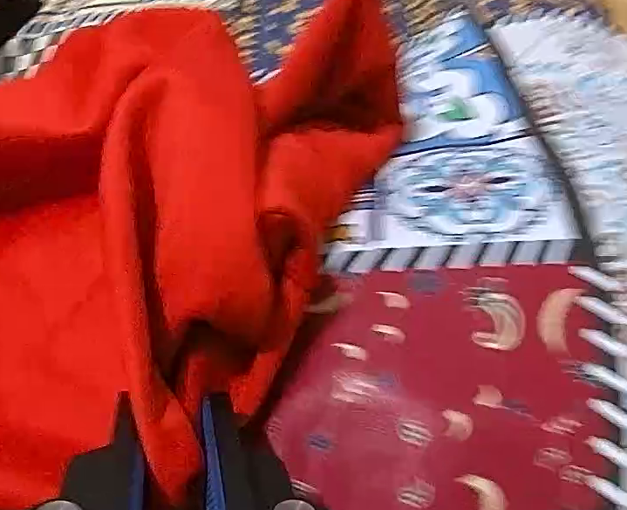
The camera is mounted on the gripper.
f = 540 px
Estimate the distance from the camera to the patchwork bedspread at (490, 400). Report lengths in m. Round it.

about 0.13 meters

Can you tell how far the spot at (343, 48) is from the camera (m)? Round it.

about 0.18 meters

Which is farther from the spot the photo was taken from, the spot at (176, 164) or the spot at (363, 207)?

the spot at (363, 207)

